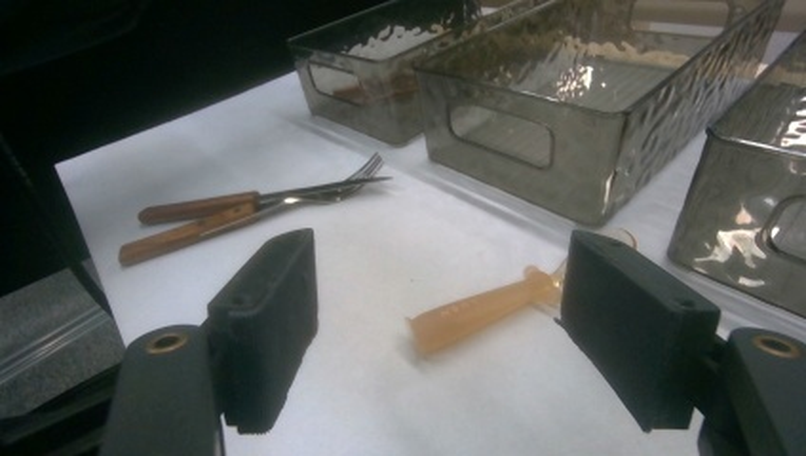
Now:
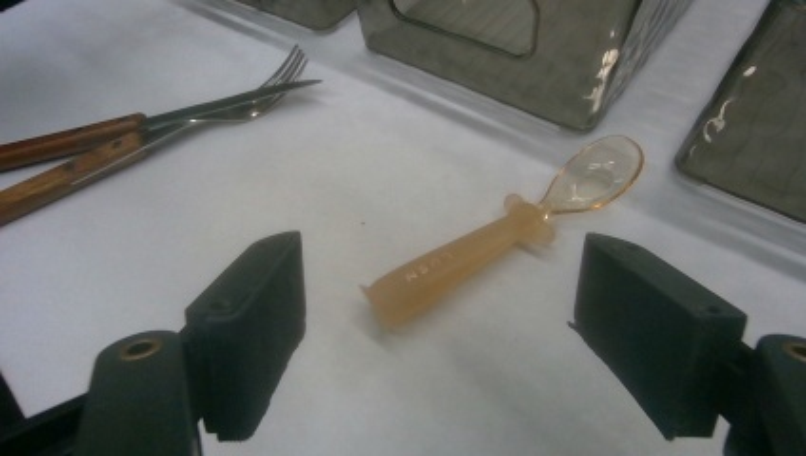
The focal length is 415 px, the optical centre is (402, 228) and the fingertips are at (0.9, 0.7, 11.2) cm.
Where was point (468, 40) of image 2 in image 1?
[505, 156]
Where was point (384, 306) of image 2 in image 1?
[422, 335]
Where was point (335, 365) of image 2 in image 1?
[378, 380]
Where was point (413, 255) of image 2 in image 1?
[448, 301]
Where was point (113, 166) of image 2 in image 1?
[231, 225]
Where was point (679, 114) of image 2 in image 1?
[676, 222]
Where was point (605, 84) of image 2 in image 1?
[608, 192]
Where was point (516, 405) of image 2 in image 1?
[520, 423]
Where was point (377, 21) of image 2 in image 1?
[439, 141]
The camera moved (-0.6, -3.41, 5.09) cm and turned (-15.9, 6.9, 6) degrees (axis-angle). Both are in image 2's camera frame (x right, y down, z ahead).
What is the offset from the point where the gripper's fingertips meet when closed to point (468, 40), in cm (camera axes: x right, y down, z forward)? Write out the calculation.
In image 1: (505, 156)
Lens distortion: small
Without the rotation = (505, 156) rotated by (15.9, -6.9, -6) degrees = (445, 22)
Shift in x = 445 - 468 = -23 px
Pixels from centre = 445 - 402 = 43 px
Depth = (focal length · move right - pixels from centre · move ahead) / shift = (415 · (-0.6) - 43 · 5.09) / (-23) = (-249 - 218.87) / (-23) = -467.87 / (-23) = 20.3 cm
Right of the camera = (x - centre x) · depth / focal length = (468 - 402) · 20.3 / 415 = 3.2 cm
Down from the camera = (y - centre y) · depth / focal length = (40 - 228) · 20.3 / 415 = -9.2 cm
Offset = (right, down, depth) - fingertips = (3.2, -9.2, 20.3) - (0.9, 0.7, 11.2) = (2.3, -9.9, 9.1) cm
Is that point where the fingertips would close? no
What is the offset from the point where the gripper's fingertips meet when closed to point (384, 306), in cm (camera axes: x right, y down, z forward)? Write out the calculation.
In image 1: (422, 335)
Lens distortion: small
Without the rotation = (422, 335) rotated by (15.9, -6.9, -6) degrees = (377, 218)
Shift in y = 218 - 306 = -88 px
Pixels from centre = 218 - 228 = -10 px
Depth = (focal length · move down - pixels from centre · move ahead) / shift = (415 · (-3.41) - (-10) · 5.09) / (-88) = (-1415.15 - (-50.9)) / (-88) = -1364.25 / (-88) = 15.5 cm
Right of the camera = (x - centre x) · depth / focal length = (384 - 402) · 15.5 / 415 = -0.7 cm
Down from the camera = (y - centre y) · depth / focal length = (306 - 228) · 15.5 / 415 = 2.9 cm
Offset = (right, down, depth) - fingertips = (-0.7, 2.9, 15.5) - (0.9, 0.7, 11.2) = (-1.6, 2.2, 4.3) cm
Is that point where the fingertips would close? no
